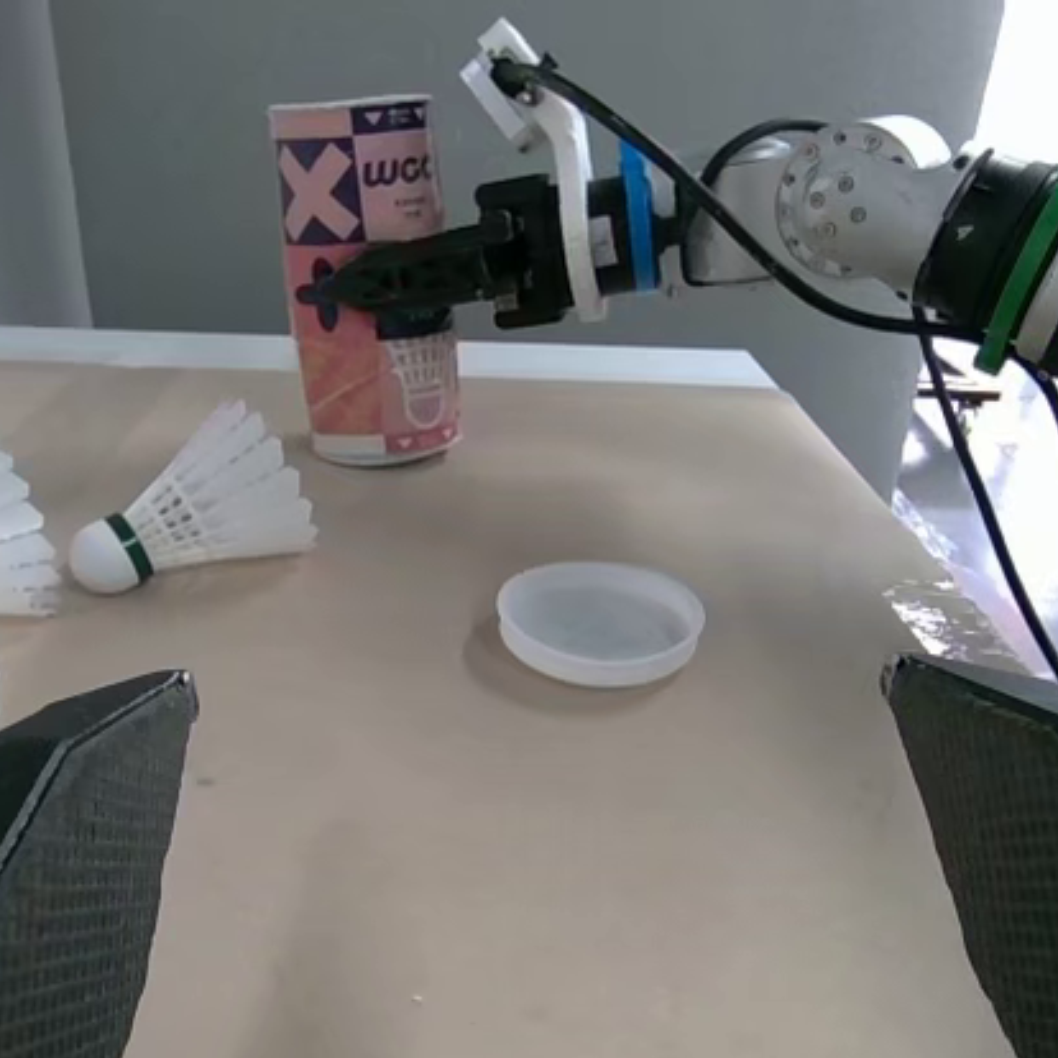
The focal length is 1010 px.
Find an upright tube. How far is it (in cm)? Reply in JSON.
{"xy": [369, 384], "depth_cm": 45.3}
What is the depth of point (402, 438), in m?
0.461
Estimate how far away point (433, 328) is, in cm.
45.1
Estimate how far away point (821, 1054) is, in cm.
19.1
